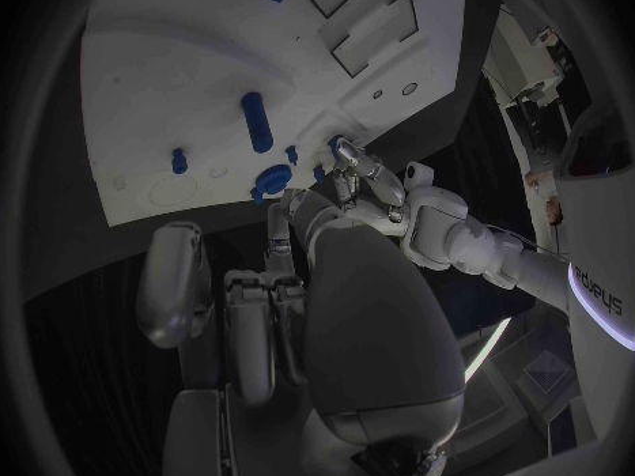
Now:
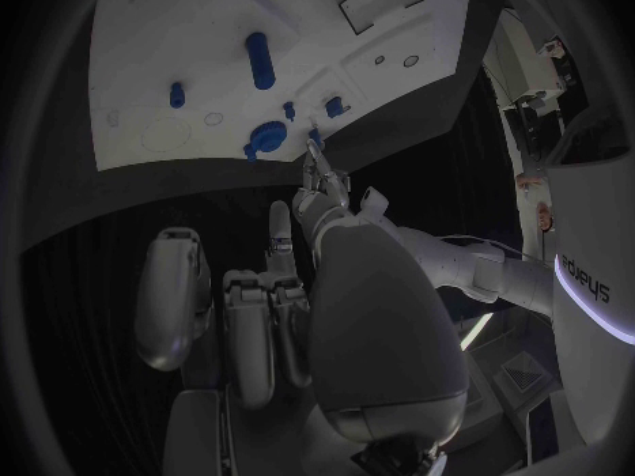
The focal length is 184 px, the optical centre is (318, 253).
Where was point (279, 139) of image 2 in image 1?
[284, 180]
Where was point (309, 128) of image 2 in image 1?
[313, 166]
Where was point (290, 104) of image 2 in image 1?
[292, 148]
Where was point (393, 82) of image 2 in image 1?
[393, 110]
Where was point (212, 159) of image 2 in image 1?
[221, 205]
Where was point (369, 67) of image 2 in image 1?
[367, 103]
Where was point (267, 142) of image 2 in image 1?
[272, 185]
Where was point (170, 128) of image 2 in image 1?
[177, 185]
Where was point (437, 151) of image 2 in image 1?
[442, 161]
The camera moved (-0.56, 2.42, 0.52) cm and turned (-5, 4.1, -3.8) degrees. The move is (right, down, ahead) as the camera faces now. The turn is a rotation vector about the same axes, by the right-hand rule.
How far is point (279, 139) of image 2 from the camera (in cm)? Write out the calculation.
Match in image 1: (284, 180)
Lens distortion: too large to triangulate
Depth by eye: about 27.2 cm
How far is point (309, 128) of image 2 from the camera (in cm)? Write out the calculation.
Match in image 1: (313, 166)
Lens distortion: too large to triangulate
Depth by eye: about 30.7 cm
